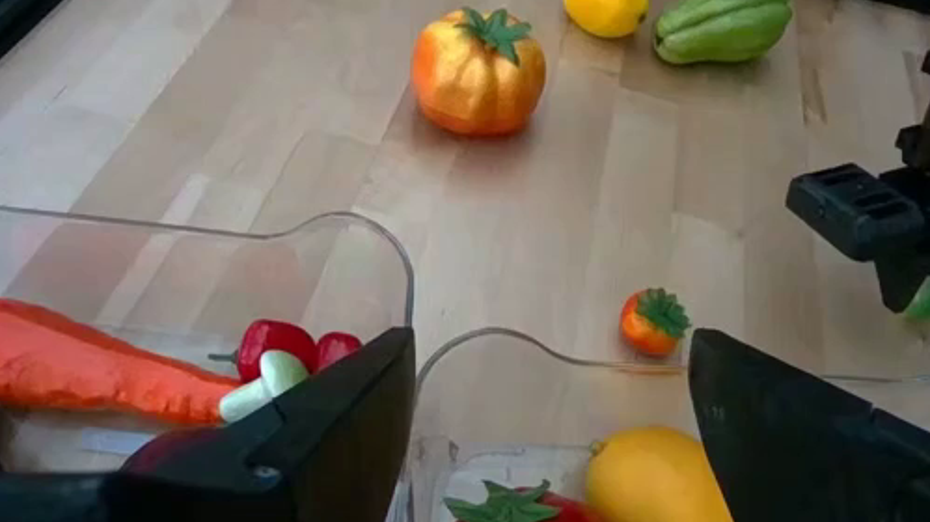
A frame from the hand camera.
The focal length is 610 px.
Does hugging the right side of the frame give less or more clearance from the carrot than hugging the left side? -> More
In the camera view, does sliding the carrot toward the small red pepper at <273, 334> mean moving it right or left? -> Right
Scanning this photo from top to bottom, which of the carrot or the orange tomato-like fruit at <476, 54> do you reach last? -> The carrot
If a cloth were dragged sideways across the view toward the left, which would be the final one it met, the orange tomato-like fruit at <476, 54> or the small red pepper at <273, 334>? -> The small red pepper
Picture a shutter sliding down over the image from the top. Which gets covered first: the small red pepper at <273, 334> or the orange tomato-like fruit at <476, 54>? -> The orange tomato-like fruit
